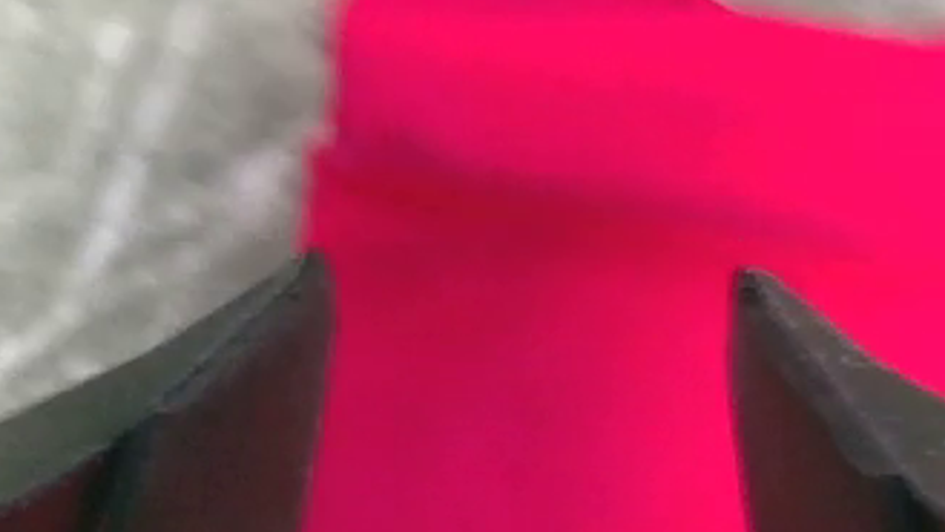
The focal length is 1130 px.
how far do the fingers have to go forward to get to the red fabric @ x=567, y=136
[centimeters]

8.1 centimeters

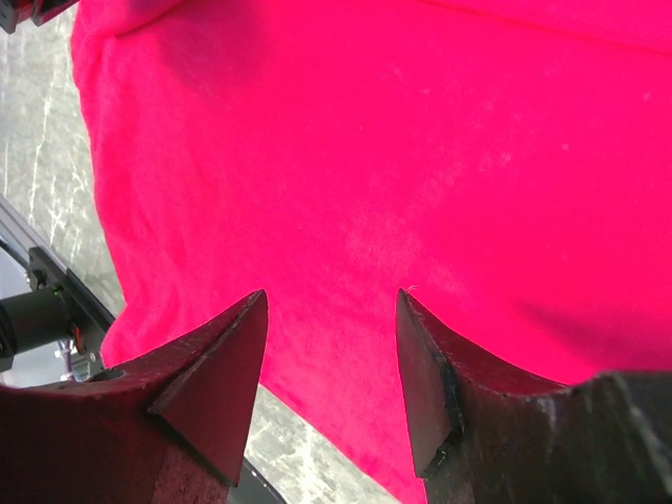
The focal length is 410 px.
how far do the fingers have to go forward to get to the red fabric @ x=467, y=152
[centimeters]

6.1 centimeters

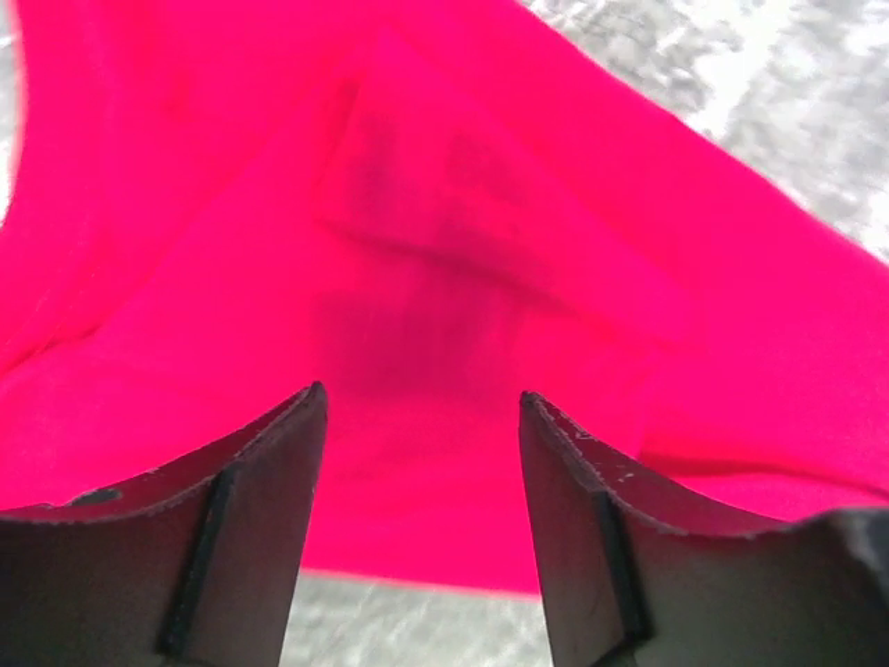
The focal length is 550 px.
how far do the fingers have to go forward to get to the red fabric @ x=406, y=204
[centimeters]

6.8 centimeters

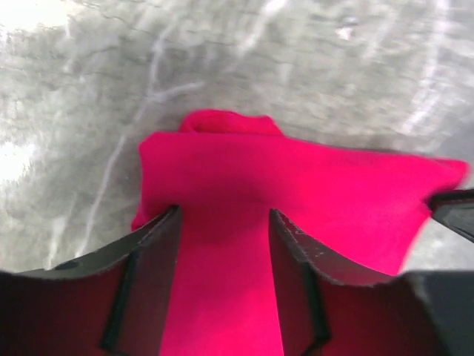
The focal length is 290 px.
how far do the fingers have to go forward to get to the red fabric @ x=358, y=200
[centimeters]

3.5 centimeters

